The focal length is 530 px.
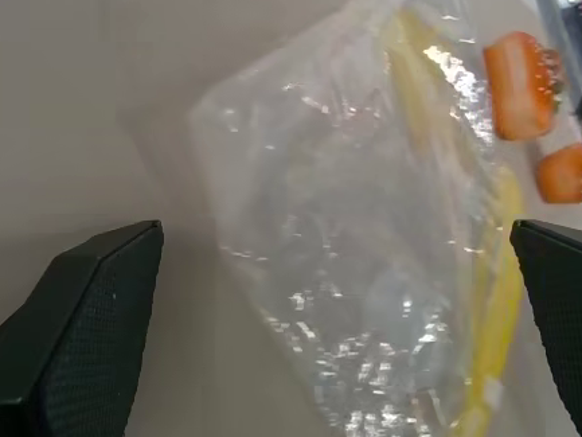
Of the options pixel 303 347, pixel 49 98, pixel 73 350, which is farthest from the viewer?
pixel 303 347

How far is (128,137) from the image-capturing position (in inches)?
3.93

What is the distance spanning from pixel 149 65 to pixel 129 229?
0.125 ft

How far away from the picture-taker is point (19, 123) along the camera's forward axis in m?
0.09

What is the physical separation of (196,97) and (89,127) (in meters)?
0.03

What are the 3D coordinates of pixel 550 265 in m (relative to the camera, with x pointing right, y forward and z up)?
(0.043, 0.088, -0.008)

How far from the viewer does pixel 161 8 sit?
0.368 feet

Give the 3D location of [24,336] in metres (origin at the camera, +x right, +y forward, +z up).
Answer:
(-0.031, 0.062, -0.014)

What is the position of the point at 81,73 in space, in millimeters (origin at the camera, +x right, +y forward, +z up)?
(-38, 96, 27)

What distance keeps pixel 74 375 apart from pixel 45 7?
0.07 meters

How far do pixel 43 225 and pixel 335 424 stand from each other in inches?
2.91

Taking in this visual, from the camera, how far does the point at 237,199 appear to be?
11.2 centimetres

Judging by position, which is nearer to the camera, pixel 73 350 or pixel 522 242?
pixel 73 350

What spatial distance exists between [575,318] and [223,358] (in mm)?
60

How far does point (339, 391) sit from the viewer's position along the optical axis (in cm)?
12.1

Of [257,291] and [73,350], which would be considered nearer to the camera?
[73,350]

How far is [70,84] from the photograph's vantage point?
94mm

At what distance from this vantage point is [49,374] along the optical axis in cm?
5.8

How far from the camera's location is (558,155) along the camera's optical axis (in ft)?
1.21

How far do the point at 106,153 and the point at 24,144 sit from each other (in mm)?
15

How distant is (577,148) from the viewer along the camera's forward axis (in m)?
0.37

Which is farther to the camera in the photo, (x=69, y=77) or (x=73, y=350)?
(x=69, y=77)

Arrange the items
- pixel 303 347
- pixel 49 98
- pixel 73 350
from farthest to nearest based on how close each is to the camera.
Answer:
pixel 303 347 > pixel 49 98 > pixel 73 350
